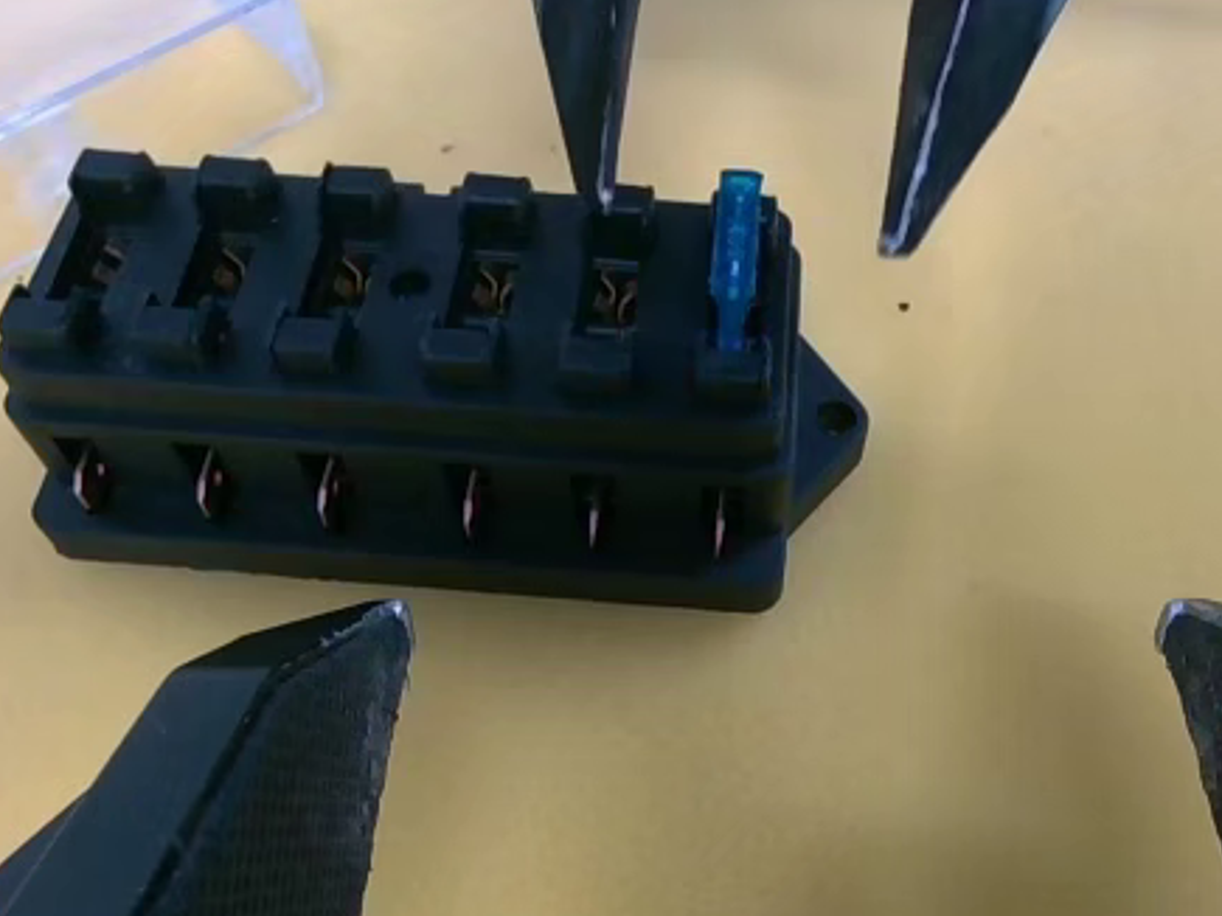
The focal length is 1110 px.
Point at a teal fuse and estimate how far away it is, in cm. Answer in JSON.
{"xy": [743, 186], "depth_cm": 11.5}
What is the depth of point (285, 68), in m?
0.180
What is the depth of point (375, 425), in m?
0.122
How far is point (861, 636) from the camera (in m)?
0.133
